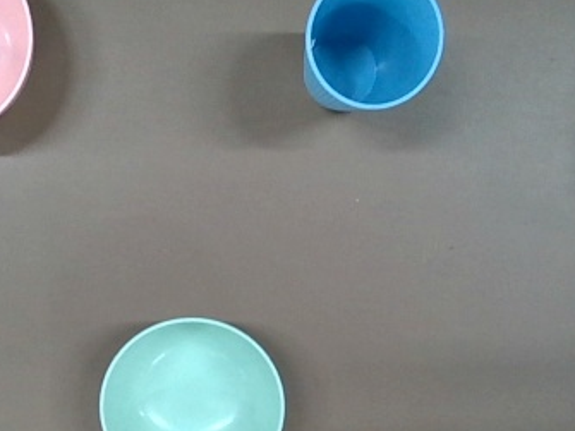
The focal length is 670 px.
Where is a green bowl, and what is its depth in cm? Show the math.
Pixel: (191, 392)
Edges: (100, 406), (284, 406)
Apparent span = 284 - 100 = 184 px
True span ≈ 13.9 cm
Depth = focal length * true span / apparent span = 670 * 13.9 / 184 = 50.6 cm
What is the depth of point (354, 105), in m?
0.403
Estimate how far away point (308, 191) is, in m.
0.513
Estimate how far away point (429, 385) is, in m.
0.538
